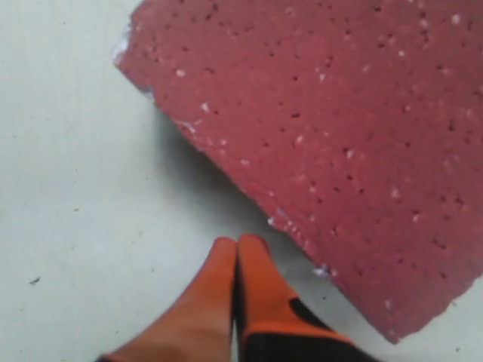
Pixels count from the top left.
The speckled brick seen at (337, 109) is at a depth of 0.098 metres.
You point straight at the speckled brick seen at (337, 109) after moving 0.026 metres to the right and 0.051 metres up.
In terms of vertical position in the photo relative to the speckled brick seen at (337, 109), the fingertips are further down.
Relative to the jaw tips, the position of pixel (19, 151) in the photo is higher.
